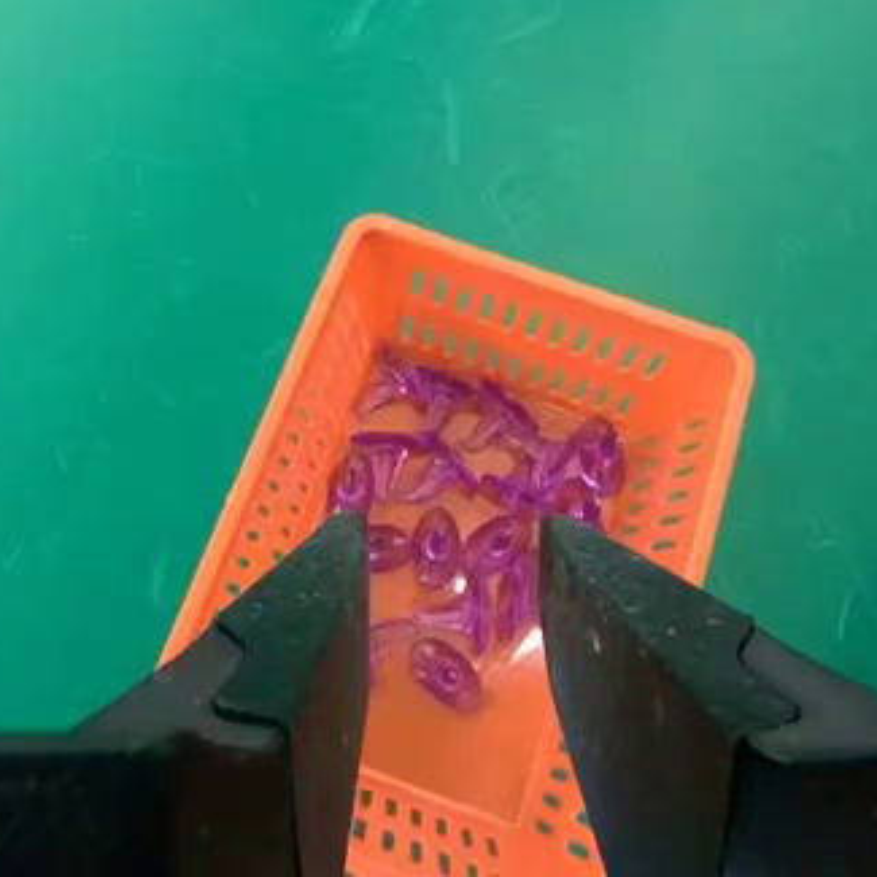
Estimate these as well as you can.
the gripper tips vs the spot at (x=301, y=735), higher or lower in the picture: higher
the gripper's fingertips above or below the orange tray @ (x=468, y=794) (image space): above
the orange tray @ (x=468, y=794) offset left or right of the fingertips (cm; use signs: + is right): 1.5
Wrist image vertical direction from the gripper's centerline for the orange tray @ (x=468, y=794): down
